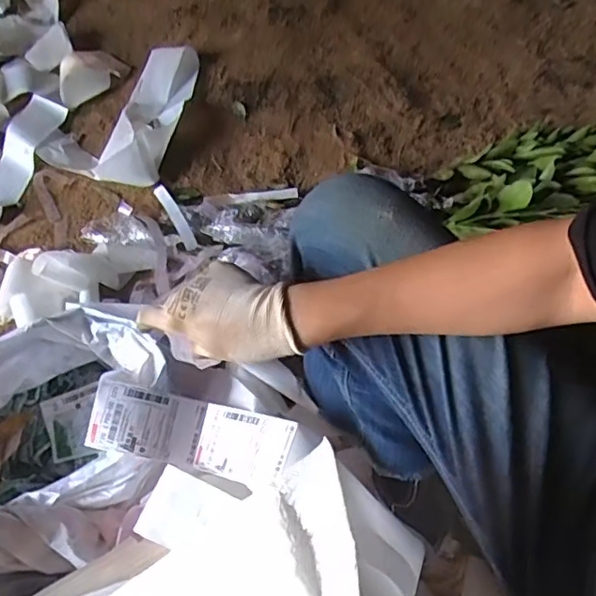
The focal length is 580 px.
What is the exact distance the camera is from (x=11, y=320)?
87.0 centimetres

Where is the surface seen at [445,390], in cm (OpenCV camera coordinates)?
(12.3, 7.8, 48.7)

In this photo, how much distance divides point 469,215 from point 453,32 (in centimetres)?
47.0

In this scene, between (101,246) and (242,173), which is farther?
(242,173)

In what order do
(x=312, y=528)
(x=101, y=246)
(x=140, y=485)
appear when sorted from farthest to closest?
(x=101, y=246) > (x=140, y=485) > (x=312, y=528)

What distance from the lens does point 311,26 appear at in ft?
3.780

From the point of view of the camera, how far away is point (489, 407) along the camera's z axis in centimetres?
47.6

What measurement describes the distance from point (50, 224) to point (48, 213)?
0.023 metres

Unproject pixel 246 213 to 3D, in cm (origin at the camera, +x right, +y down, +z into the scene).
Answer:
(-8.5, -13.9, 96.0)

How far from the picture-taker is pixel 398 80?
3.507ft

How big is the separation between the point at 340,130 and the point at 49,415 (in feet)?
2.180

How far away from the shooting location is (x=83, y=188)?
1.014 meters

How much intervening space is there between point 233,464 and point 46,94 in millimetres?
811

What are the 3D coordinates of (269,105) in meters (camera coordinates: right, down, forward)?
(-0.052, -0.351, 1.061)

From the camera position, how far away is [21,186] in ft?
3.290

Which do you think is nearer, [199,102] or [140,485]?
[140,485]

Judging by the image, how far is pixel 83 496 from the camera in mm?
656

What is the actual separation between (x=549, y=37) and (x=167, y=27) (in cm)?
74.6

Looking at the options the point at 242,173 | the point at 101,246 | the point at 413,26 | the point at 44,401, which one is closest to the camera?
the point at 44,401

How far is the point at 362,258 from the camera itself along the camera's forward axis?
491mm

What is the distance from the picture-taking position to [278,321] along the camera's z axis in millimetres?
442

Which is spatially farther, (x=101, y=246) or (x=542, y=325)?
(x=101, y=246)

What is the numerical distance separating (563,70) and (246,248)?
0.673 meters
